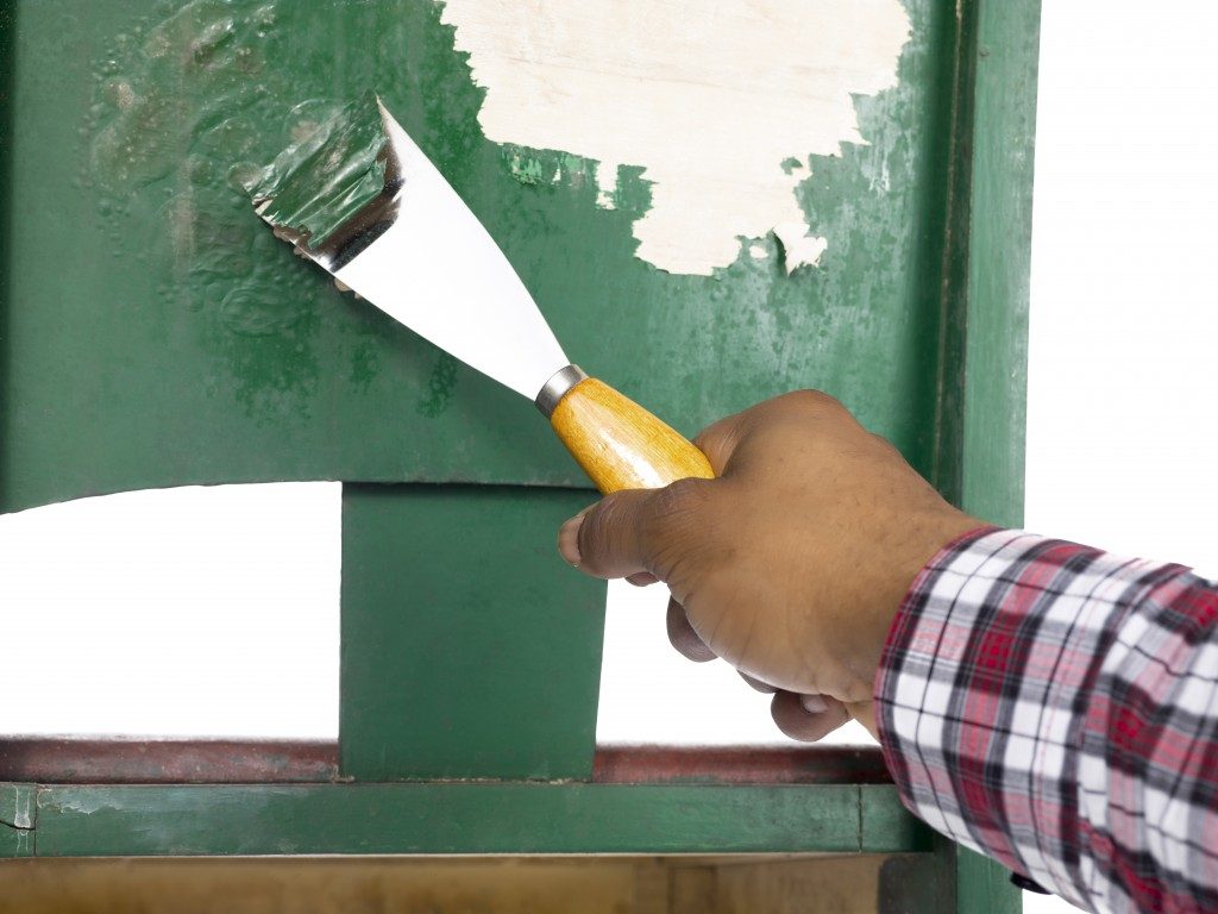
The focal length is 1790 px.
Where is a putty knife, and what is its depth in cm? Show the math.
Position in the image: (452, 286)
Edges: (292, 146), (667, 483)
Size in the image = sqrt((667 - 292)^2 + (483 - 146)^2) = 504 px
Physical size ≈ 15.9 cm
Depth = focal length * physical size / size in the image = 1790 * 15.9 / 504 = 56.5 cm
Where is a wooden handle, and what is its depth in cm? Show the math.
Position in the image: (622, 440)
Edges: (556, 406), (713, 477)
Size in the image = sqrt((713 - 556)^2 + (477 - 406)^2) = 172 px
Physical size ≈ 5.1 cm
Depth = focal length * physical size / size in the image = 1790 * 5.1 / 172 = 53.1 cm
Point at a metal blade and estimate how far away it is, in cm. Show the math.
Position in the image: (453, 280)
Edges: (383, 106), (537, 394)
Size in the image = sqrt((537 - 383)^2 + (394 - 106)^2) = 327 px
Physical size ≈ 10.2 cm
Depth = focal length * physical size / size in the image = 1790 * 10.2 / 327 = 55.8 cm
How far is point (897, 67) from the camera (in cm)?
64.4
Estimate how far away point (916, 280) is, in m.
0.651
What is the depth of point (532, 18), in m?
0.607
